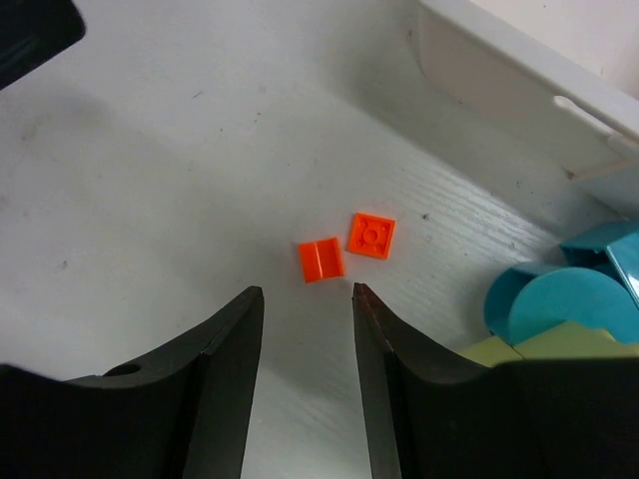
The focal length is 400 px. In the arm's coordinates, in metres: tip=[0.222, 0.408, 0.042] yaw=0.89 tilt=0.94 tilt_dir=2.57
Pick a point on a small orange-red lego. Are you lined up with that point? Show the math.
Small orange-red lego: at (371, 234)
Spot straight below the gripper: (313, 291)
Gap right in the picture: about 0.024 m
Gap up in the picture: about 0.022 m
Picture right, in the arm's axes = (cos(yaw), sin(yaw)) = (cos(0.89), sin(0.89)) = (0.629, 0.777)
Picture up, in the arm's axes = (-sin(yaw), cos(yaw)) = (-0.777, 0.629)
Move = gap right * picture right + gap up * picture up = 0.024 * (0.629, 0.777) + 0.022 * (-0.777, 0.629) = (-0.002, 0.032) m
Target = tip + move = (0.222, 0.408) + (-0.002, 0.032) = (0.220, 0.440) m
Distance to move = sqrt((-0.002)^2 + 0.032^2) = 0.032 m
Lined up (within 0.02 m)? 0.032 >= 0.02, so no
